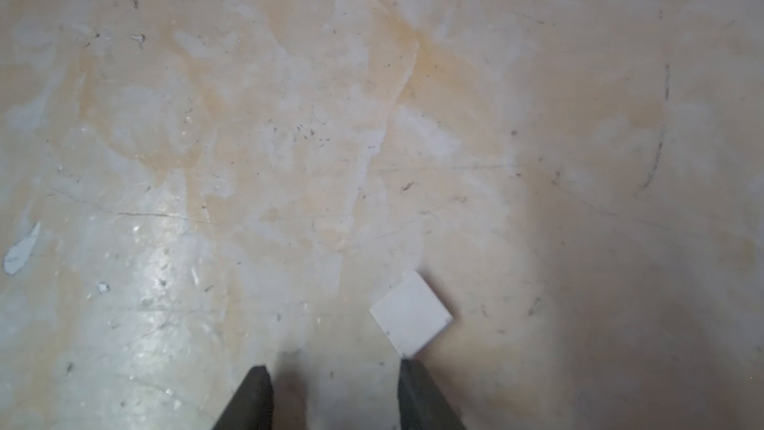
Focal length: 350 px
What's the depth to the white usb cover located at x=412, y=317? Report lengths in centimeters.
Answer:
~10.5 centimeters
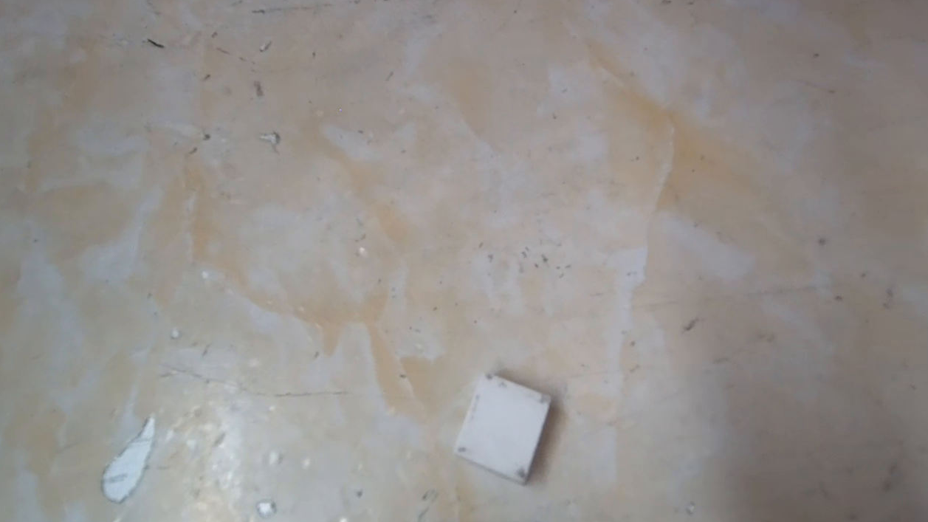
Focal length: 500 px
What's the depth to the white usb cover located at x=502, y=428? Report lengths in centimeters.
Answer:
~11.1 centimeters
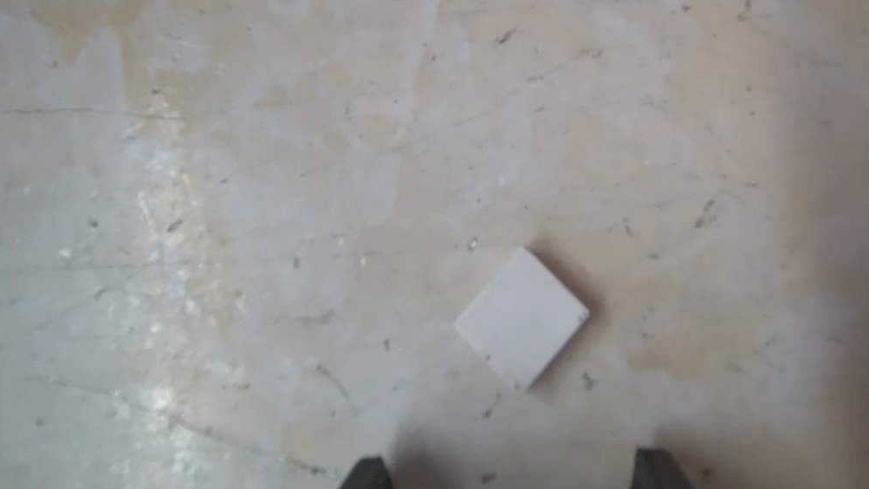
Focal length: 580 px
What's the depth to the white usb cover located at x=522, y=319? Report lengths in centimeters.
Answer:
~10.3 centimeters
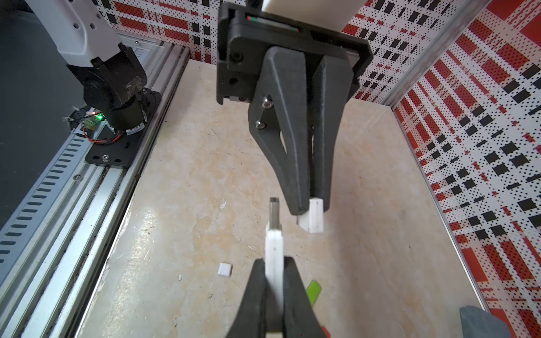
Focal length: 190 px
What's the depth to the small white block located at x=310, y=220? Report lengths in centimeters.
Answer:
~9.7 centimeters
